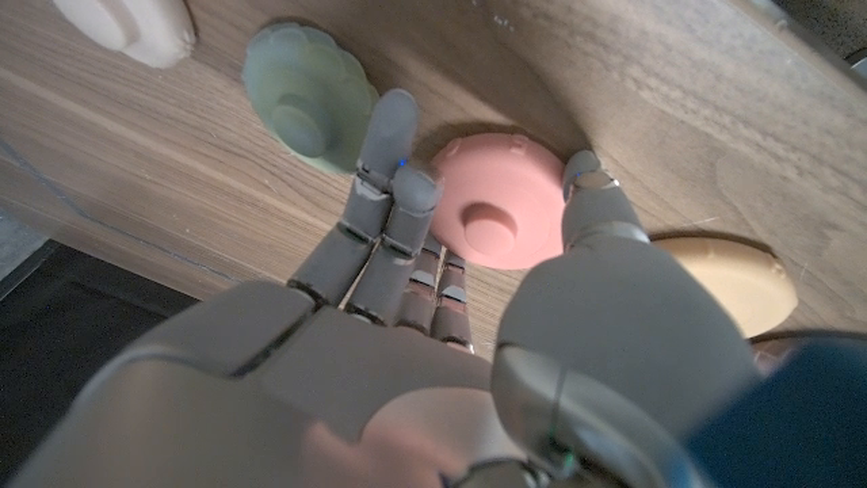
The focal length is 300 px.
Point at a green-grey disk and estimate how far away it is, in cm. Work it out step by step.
Pixel: (309, 92)
Edges: (275, 136), (347, 53)
Span in the image = sqrt((347 - 275)^2 + (136 - 53)^2) = 110 px
Physical span ≈ 4.7 cm
Distance from the camera = focal length * physical span / span in the image = 300 * 4.7 / 110 = 12.8 cm
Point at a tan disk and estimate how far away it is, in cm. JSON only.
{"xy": [732, 277], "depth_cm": 14.1}
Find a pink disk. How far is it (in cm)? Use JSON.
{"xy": [500, 214], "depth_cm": 13.2}
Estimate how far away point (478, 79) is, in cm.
12.0
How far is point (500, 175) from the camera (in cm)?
12.3
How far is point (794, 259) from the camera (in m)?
0.144
